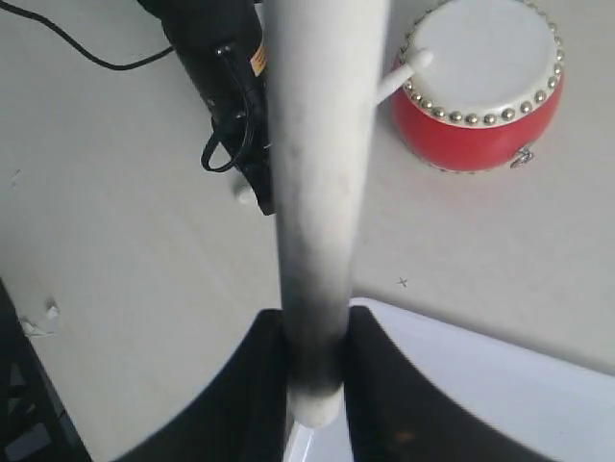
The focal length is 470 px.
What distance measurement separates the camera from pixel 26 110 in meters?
0.578

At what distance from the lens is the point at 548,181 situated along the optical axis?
431mm

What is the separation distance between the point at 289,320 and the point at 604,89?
0.474 m

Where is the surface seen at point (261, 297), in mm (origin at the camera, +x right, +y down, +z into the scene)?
(-42, 81, 446)

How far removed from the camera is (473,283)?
1.361 ft

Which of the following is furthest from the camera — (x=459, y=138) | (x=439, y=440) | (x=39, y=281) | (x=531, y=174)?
(x=39, y=281)

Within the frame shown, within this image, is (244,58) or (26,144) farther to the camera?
(26,144)

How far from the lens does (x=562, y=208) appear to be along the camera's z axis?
1.385 ft

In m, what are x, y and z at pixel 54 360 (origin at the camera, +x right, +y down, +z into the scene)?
(-0.247, 0.145, 0.469)

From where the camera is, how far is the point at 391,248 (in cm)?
43.8

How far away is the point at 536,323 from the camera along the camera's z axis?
1.300 feet

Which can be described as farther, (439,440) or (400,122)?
(400,122)

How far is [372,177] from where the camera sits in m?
0.463

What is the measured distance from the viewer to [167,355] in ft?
1.468

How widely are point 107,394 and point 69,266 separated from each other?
139 millimetres

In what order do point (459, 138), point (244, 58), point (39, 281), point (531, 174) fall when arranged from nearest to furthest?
point (244, 58), point (459, 138), point (531, 174), point (39, 281)

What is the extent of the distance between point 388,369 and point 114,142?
0.516 meters

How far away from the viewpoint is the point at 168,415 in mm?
430

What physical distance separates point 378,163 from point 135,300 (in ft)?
0.904

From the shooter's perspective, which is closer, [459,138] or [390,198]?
[459,138]

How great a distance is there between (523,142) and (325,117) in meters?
0.361

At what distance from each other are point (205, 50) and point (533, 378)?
350 mm

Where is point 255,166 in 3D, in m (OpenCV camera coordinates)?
(-0.040, -0.036, 0.366)
